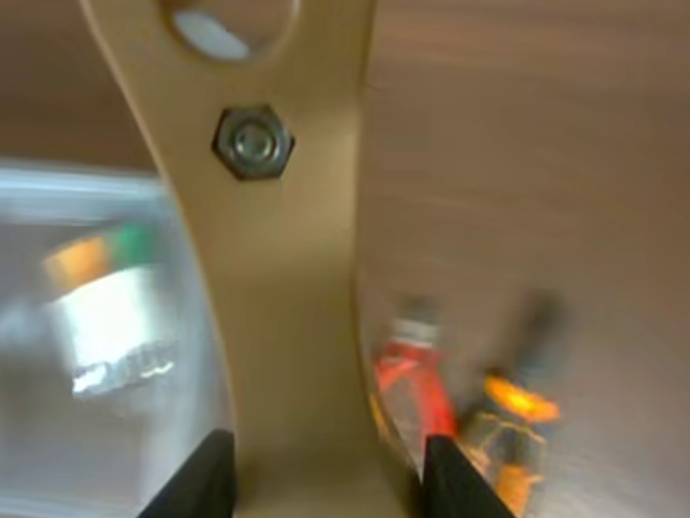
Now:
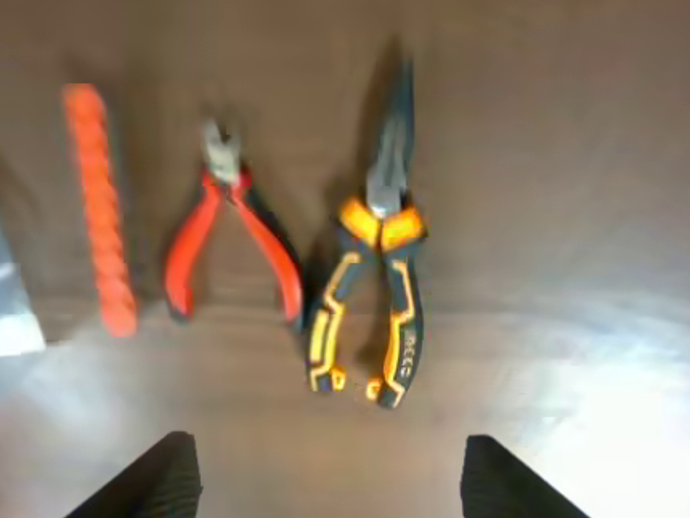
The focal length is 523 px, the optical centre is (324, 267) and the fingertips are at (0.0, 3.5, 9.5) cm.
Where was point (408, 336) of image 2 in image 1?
[533, 491]
